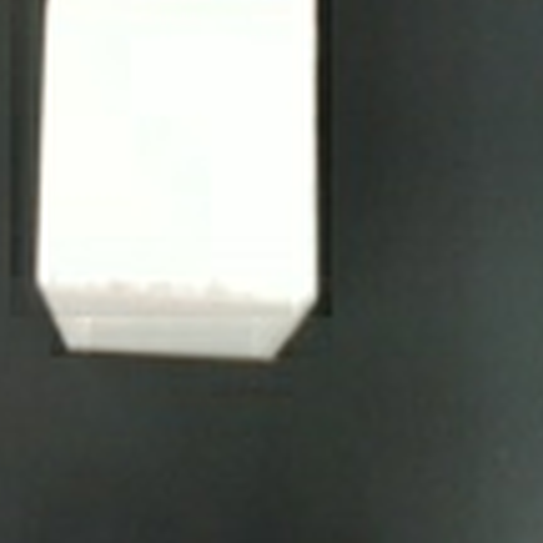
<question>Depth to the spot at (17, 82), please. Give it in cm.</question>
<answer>11.6</answer>
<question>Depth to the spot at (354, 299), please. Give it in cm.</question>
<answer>11.9</answer>
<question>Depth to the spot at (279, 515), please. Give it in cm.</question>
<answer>11.4</answer>
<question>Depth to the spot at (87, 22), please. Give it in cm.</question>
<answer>8.9</answer>
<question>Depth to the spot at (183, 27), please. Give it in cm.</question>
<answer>9.1</answer>
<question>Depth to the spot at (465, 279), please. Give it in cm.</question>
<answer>12.2</answer>
